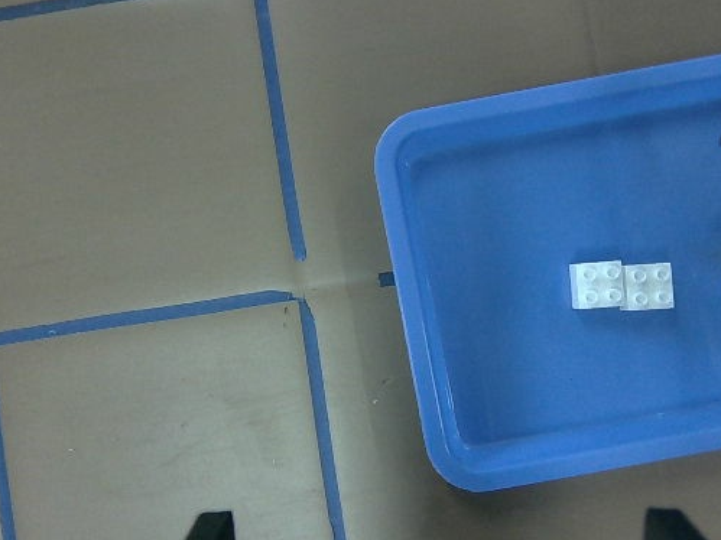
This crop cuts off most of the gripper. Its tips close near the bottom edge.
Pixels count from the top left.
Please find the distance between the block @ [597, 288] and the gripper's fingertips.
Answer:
33.9 centimetres
